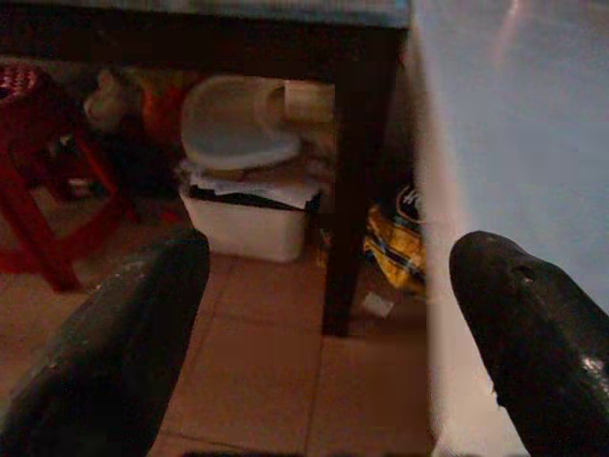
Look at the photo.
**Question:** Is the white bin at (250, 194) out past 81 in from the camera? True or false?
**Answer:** false

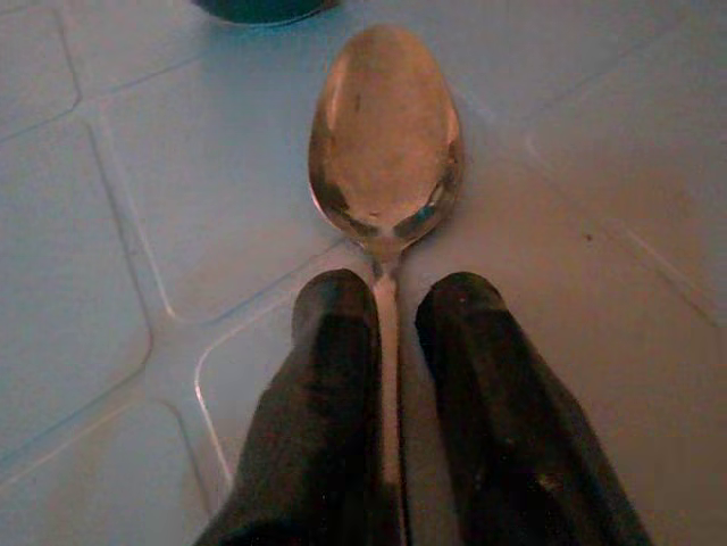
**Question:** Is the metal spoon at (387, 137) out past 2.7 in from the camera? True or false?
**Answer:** true

